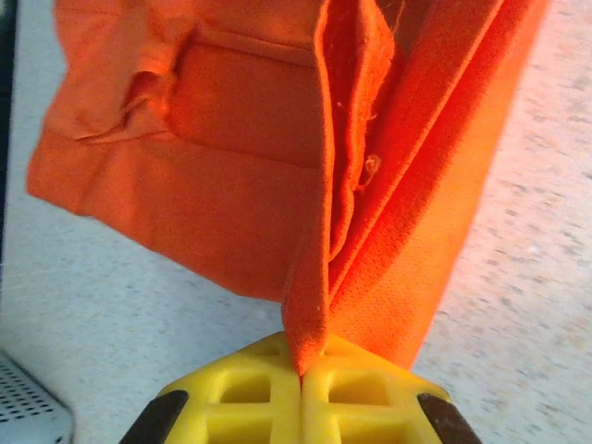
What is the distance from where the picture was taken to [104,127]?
32.0 centimetres

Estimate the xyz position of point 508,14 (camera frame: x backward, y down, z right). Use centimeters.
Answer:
(-15.5, -9.0, 9.2)

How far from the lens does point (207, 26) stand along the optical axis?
0.886ft

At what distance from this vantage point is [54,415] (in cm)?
37.0

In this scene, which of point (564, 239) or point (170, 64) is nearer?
point (564, 239)

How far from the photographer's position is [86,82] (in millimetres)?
329

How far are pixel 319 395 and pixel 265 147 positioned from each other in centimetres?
20.7

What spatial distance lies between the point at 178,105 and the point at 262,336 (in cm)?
19.0

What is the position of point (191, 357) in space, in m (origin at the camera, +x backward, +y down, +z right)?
(-0.297, 0.113, -0.087)

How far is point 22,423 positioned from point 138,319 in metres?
0.16

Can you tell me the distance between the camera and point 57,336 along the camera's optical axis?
406mm

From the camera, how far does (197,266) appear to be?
28.1 cm

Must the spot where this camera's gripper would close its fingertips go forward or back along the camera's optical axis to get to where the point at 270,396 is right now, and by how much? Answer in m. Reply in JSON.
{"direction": "back", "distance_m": 0.025}

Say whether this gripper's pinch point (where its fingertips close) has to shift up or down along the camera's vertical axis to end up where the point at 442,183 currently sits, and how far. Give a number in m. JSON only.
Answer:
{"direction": "up", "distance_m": 0.051}

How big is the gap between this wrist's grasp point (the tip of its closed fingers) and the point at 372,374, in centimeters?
2.7

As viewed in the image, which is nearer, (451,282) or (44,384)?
(451,282)

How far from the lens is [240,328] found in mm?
270

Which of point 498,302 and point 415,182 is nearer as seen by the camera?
point 415,182

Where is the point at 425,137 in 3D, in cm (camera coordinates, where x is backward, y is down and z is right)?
(-15.7, -3.7, 5.7)

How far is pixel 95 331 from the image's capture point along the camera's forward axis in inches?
14.46

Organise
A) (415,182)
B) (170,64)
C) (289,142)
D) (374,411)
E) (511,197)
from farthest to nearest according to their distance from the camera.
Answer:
(170,64), (289,142), (511,197), (415,182), (374,411)

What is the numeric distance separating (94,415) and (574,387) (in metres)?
0.42

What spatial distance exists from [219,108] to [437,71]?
0.540 ft

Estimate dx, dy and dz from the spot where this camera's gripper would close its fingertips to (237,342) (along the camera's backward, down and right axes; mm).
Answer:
(-179, 58, -46)

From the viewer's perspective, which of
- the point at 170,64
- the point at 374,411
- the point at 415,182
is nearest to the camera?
the point at 374,411

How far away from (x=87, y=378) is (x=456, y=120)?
42.1cm

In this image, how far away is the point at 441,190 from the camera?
0.16 metres
